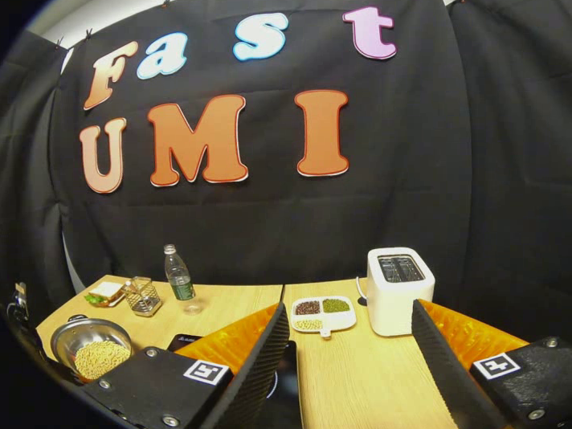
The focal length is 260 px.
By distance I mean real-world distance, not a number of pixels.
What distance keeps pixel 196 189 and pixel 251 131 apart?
0.264 meters

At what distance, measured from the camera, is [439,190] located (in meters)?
0.711

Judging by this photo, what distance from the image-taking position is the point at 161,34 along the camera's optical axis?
0.658 meters

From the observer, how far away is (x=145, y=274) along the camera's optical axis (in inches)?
33.59

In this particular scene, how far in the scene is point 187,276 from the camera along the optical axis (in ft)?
2.018

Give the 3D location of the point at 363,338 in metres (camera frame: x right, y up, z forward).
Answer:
(0.139, -0.289, 0.449)

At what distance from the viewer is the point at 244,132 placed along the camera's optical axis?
0.727 m

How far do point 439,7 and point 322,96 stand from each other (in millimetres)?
702

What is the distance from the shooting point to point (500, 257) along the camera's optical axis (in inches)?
22.53

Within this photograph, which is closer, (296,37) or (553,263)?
(553,263)

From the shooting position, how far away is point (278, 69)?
0.678 m

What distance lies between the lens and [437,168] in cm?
69.6

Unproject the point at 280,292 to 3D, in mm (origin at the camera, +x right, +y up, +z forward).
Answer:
(-23, -254, 712)

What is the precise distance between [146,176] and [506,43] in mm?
1295

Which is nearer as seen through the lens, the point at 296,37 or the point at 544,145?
the point at 544,145

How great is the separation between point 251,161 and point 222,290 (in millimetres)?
448

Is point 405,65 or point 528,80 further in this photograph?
point 405,65

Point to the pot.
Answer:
(70,336)

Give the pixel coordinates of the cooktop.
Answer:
(283, 412)
